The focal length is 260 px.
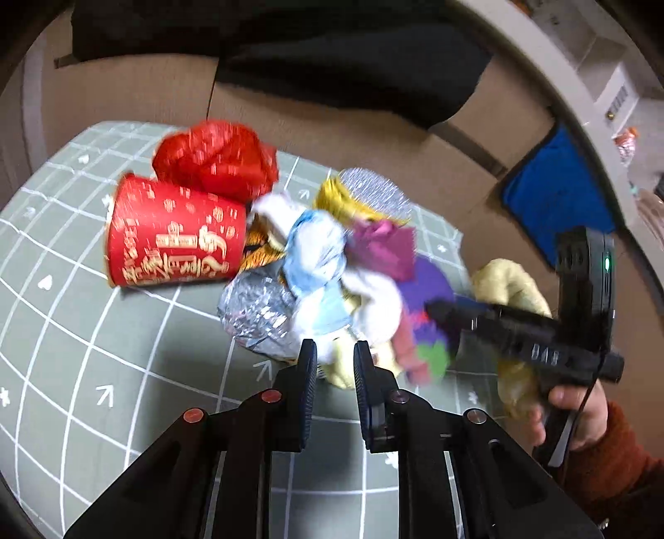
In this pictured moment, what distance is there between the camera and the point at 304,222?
5.64 inches

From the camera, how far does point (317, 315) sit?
0.466 ft

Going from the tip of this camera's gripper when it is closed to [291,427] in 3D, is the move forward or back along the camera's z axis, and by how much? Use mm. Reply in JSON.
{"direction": "back", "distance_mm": 62}

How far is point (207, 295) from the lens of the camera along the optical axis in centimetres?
16.0

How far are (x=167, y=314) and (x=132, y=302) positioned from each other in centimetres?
2.8

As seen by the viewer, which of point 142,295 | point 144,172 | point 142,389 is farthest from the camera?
point 144,172

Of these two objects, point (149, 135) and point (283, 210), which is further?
point (149, 135)

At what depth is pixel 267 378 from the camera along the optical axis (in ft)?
0.479

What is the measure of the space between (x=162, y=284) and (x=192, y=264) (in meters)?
0.046

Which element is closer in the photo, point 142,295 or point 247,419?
point 247,419

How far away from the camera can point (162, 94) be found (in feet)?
0.764

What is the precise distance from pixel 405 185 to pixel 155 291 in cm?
34.4

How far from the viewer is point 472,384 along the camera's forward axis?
0.209m

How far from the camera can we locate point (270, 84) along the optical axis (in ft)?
0.778

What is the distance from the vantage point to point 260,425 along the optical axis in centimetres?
6.2

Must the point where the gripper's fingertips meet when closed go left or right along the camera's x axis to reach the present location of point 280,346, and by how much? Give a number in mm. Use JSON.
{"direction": "left", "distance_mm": 30}

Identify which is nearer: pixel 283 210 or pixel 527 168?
pixel 283 210

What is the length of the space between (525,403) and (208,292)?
0.276 metres

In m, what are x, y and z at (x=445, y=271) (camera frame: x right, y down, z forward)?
(0.137, -0.011, 0.293)

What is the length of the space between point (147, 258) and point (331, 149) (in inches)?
11.26

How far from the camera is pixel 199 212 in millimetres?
121

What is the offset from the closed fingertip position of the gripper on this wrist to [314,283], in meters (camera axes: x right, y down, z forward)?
(-0.010, -0.033, 0.014)

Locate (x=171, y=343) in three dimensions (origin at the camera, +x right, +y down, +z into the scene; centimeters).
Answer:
(-9.9, 3.9, 13.1)

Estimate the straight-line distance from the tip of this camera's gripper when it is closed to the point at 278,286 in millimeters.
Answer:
47

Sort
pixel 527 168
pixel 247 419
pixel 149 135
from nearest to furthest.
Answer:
pixel 247 419 → pixel 149 135 → pixel 527 168

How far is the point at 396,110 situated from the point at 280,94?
0.146 metres

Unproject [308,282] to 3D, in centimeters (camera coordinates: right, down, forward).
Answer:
(-1.4, 0.1, 14.5)
